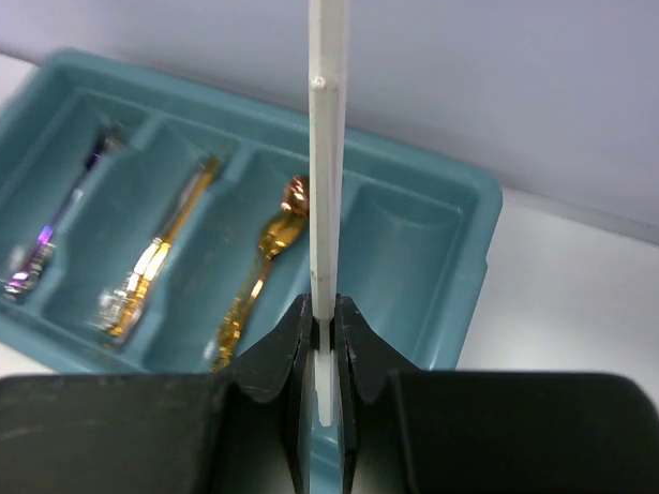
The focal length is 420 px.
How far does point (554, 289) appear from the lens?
42.3 centimetres

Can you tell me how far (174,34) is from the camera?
43.0 cm

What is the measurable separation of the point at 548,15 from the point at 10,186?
535 millimetres

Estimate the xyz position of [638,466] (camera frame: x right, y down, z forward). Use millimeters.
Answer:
(22, 15, 30)

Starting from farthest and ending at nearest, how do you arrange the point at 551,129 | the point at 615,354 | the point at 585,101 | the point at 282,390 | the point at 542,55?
1. the point at 615,354
2. the point at 551,129
3. the point at 585,101
4. the point at 542,55
5. the point at 282,390

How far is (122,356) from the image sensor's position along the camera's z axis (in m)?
0.374

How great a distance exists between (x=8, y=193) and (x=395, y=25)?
1.448ft

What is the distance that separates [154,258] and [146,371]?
13.0 centimetres

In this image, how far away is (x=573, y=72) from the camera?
0.305 metres

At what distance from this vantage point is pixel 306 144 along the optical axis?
414mm

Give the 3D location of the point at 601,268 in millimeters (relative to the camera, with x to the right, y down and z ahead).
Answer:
(275, 22, 427)

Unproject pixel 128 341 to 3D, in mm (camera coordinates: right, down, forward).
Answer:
(-193, 90, 400)

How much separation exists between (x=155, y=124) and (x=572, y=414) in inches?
19.99

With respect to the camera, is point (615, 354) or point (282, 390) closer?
point (282, 390)

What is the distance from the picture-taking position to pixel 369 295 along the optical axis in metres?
0.427

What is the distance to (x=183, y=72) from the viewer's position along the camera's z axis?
48.3 centimetres

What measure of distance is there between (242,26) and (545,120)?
281mm

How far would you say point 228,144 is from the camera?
1.517 feet

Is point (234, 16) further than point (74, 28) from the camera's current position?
No

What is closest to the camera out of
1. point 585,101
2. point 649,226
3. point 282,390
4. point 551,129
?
point 282,390

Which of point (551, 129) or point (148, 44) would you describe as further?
point (148, 44)

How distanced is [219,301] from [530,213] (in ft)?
1.123

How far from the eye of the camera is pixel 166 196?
482 mm
